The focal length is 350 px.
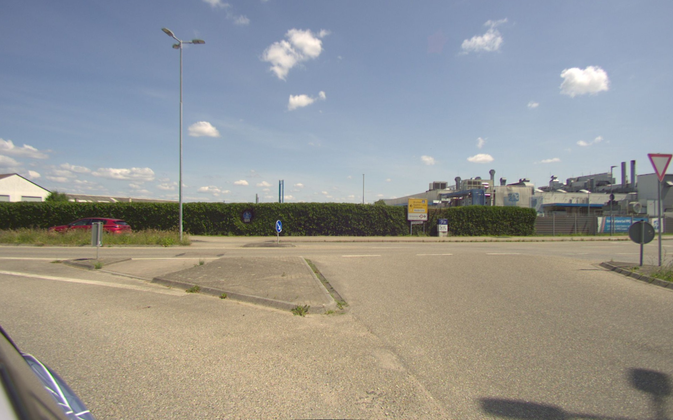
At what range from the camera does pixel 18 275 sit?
9.20 m

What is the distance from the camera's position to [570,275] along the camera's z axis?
29.2 feet

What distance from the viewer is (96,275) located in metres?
9.27

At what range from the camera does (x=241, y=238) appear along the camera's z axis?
85.4 feet

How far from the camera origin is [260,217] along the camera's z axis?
1031 inches

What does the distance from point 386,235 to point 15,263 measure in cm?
2184

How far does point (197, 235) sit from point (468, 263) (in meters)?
20.3

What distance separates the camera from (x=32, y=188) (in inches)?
2364

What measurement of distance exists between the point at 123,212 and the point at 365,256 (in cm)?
2033

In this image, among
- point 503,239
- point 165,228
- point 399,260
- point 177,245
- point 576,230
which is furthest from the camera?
point 576,230

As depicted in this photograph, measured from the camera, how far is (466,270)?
995 cm

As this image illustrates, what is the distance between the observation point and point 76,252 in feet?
48.8

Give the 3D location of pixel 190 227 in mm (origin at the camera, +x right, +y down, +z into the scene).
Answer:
(-10401, 1347, 25823)

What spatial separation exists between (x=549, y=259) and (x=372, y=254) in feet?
21.8

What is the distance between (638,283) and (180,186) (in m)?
17.7

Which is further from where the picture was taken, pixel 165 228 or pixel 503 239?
pixel 503 239

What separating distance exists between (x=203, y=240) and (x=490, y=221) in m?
22.9

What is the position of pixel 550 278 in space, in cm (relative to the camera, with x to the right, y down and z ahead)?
(534, 163, 850)

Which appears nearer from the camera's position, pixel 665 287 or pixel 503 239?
pixel 665 287

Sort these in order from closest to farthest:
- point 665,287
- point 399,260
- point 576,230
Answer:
point 665,287
point 399,260
point 576,230

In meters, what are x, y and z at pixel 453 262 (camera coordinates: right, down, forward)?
(4.13, 1.77, 11.81)

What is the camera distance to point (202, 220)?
25851mm

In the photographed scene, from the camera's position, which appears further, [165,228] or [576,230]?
[576,230]
